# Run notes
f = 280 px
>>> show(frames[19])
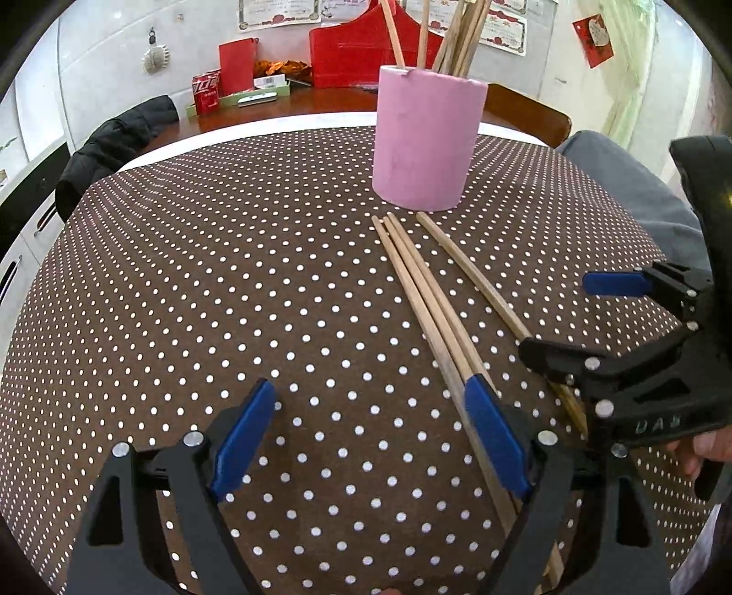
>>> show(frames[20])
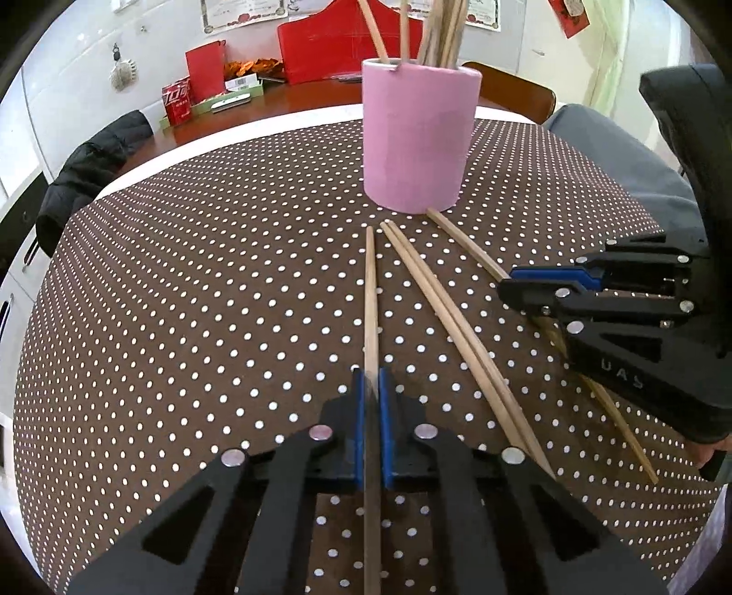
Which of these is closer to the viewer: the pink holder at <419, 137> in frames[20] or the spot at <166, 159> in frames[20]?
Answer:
For the pink holder at <419, 137> in frames[20] versus the spot at <166, 159> in frames[20], closer to the camera is the pink holder at <419, 137> in frames[20].
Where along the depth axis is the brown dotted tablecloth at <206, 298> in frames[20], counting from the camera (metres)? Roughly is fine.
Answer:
The range from the camera to the brown dotted tablecloth at <206, 298> in frames[20] is 0.16 m.
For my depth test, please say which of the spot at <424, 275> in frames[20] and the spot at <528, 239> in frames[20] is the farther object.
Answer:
From the camera's viewpoint, the farther of the spot at <424, 275> in frames[20] and the spot at <528, 239> in frames[20] is the spot at <528, 239> in frames[20].
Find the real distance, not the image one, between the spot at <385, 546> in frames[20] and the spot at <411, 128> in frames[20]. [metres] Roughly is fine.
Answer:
The actual distance between the spot at <385, 546> in frames[20] and the spot at <411, 128> in frames[20] is close to 0.22 m.
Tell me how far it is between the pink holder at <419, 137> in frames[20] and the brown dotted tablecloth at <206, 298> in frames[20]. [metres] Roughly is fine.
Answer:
The distance separating the pink holder at <419, 137> in frames[20] and the brown dotted tablecloth at <206, 298> in frames[20] is roughly 0.17 m.
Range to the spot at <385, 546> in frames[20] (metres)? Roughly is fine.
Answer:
The spot at <385, 546> in frames[20] lies at roughly 0.09 m from the camera.
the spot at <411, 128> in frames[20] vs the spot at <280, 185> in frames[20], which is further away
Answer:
In terms of distance to the camera, between the spot at <411, 128> in frames[20] and the spot at <280, 185> in frames[20] the larger belongs to the spot at <280, 185> in frames[20].
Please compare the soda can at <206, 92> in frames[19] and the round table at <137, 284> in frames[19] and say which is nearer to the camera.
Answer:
Between the soda can at <206, 92> in frames[19] and the round table at <137, 284> in frames[19], the one more in the foreground is the round table.
